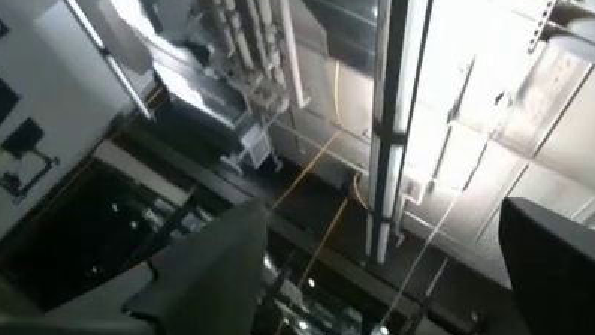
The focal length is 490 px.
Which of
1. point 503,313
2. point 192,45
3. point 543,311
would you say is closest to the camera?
point 543,311

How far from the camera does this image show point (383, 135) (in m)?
2.563

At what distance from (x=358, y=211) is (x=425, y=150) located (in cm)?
163.1

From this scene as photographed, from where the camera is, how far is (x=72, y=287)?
16.859 feet

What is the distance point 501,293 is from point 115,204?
4.200m

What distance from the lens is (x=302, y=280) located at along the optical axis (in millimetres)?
5002

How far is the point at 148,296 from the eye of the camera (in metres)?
0.066

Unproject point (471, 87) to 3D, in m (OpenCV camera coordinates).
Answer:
(1.134, -0.519, 3.027)

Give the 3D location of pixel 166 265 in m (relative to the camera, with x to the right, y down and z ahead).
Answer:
(-0.019, 0.015, 0.076)

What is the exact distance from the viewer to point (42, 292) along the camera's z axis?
16.835 ft

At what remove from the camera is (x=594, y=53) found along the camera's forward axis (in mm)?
1733

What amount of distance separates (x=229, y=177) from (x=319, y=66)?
221.4 centimetres

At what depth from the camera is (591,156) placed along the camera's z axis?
2870 mm

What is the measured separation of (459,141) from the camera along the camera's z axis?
355.1 cm

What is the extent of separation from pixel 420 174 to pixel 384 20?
8.461 ft

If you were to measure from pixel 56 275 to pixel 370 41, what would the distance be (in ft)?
14.119

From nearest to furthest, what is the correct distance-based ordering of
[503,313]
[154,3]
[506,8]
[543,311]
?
[543,311]
[506,8]
[154,3]
[503,313]

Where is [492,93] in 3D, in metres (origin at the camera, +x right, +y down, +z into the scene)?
(1.247, -0.472, 2.961)

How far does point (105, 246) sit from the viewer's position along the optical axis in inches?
209.04

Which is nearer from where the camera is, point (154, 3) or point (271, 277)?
point (154, 3)

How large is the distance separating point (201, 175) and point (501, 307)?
3507 mm

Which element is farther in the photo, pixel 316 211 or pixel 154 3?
pixel 316 211

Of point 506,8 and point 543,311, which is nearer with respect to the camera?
point 543,311
